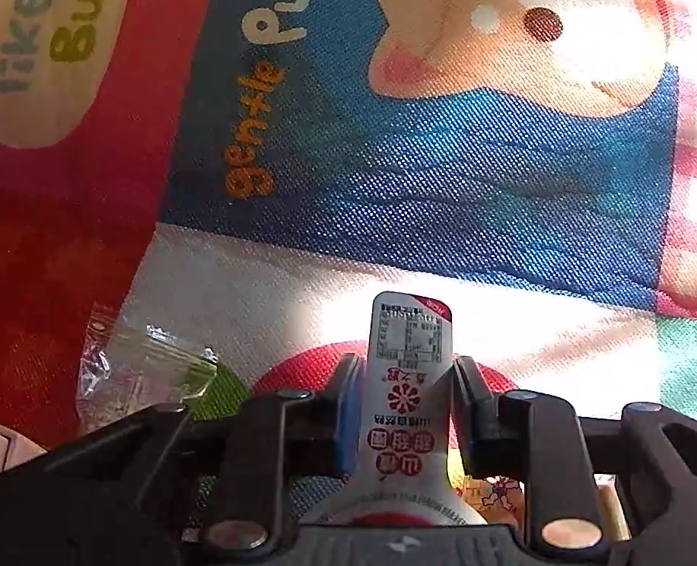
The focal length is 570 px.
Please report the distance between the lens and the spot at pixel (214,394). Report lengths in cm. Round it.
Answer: approx. 18 cm
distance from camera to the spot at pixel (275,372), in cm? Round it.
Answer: approx. 19 cm
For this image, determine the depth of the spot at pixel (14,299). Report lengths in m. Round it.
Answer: approx. 0.20 m
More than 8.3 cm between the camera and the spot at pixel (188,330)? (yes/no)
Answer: yes
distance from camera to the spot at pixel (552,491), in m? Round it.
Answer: approx. 0.07 m
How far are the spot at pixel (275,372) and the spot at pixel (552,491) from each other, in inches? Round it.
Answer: approx. 5 in
